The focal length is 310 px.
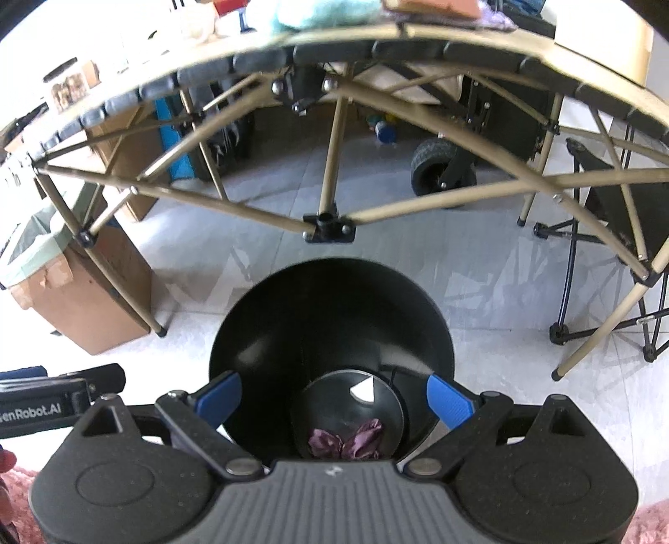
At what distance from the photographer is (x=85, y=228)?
0.35 m

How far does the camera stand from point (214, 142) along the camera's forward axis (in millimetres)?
695

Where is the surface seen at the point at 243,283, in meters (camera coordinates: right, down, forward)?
(-0.207, -0.040, 0.671)

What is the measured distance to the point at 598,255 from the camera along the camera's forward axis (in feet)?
2.05

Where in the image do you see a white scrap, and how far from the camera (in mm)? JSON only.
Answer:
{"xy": [363, 391], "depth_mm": 497}

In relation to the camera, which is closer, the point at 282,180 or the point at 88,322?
the point at 88,322

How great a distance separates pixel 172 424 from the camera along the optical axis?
0.07m

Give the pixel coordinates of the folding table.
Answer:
(376, 46)

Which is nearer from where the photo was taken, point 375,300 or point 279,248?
point 375,300

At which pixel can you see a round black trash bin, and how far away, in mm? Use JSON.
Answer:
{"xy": [330, 318], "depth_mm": 389}

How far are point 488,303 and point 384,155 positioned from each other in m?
0.60

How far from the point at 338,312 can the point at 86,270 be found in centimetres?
45.7

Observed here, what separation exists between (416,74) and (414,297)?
0.53 m

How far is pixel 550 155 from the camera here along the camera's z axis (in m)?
0.88

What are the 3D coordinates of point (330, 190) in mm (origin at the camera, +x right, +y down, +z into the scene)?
(-6, -114, 306)

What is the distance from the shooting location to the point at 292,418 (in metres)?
0.47

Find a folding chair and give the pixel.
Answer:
[619,234]

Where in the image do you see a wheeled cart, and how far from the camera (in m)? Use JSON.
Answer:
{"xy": [443, 172], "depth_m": 0.671}

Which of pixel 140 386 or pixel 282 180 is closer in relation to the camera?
pixel 140 386

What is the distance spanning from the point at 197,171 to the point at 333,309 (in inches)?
31.95

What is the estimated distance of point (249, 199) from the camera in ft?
2.77

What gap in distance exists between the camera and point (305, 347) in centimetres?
42.3
